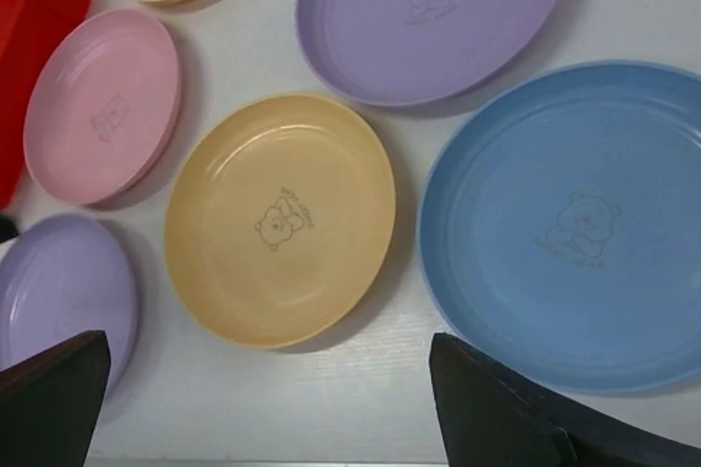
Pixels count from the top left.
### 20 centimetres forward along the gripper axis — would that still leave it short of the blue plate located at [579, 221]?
nope

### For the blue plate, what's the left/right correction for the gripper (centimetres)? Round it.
18 right

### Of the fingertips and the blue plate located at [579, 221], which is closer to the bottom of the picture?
the fingertips

